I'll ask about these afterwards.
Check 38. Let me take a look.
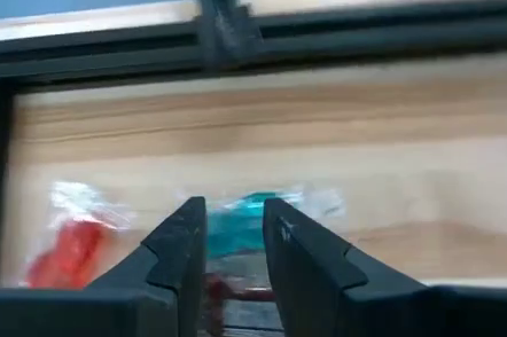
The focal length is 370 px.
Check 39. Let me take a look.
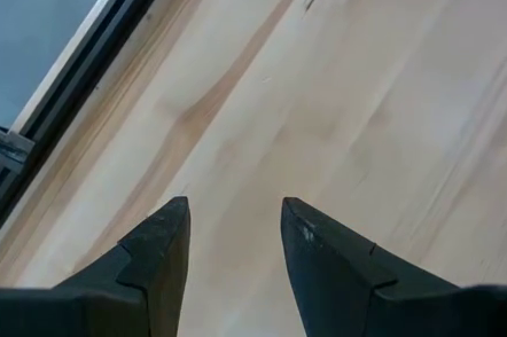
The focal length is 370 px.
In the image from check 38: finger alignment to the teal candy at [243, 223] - right 0.006 meters / down 0.025 meters
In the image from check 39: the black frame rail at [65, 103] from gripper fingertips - 0.211 meters
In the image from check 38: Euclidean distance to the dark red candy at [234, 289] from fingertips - 0.051 meters
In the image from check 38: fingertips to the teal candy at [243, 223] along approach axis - 0.037 meters
